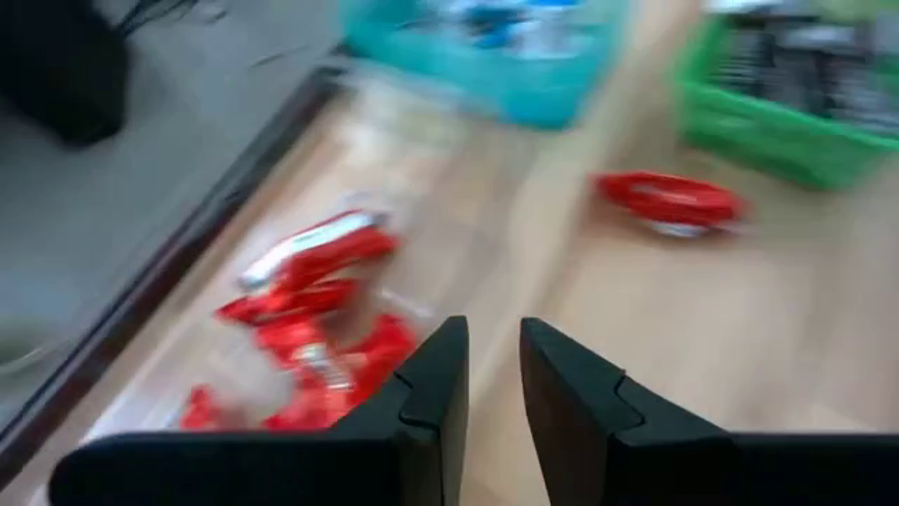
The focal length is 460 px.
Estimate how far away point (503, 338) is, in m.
0.252
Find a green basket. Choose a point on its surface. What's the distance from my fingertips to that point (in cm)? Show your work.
Where the fingertips would meet: pixel (495, 336), depth ≈ 11.0 cm
Green basket: pixel (812, 149), depth ≈ 22.4 cm
Ahead = object depth - fingertip depth = 22.4 - 11.0 = 11.4 cm
Right of the fingertips ≈ 16.8 cm
Down from the fingertips ≈ -7.2 cm
Distance = √(ahead² + right² + down²) = √(11.4² + 16.8² + (-7.2)²) = 21.5 cm
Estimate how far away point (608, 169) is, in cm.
28.5
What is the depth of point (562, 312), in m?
0.251
